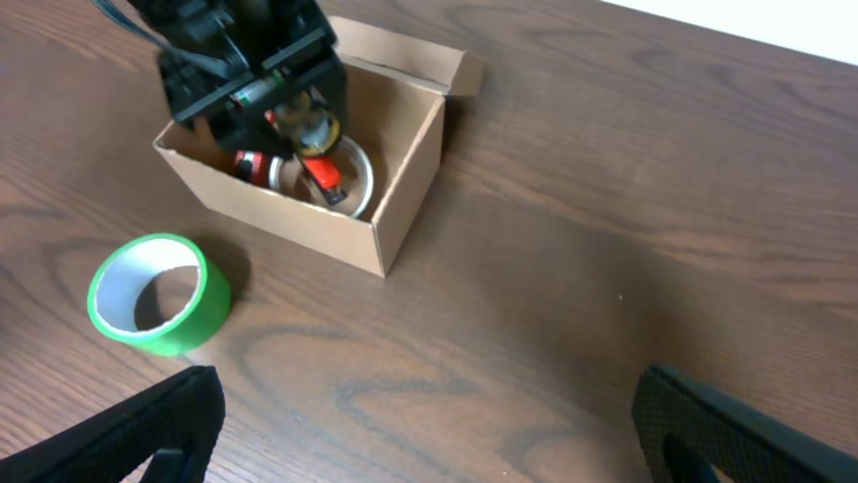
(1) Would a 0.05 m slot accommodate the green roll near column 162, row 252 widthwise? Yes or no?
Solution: No.
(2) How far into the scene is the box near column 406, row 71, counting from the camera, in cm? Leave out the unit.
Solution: 38.3
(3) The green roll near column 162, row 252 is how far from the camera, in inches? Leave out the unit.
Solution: 14.5
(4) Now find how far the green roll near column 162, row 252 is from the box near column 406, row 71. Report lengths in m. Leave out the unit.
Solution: 0.262
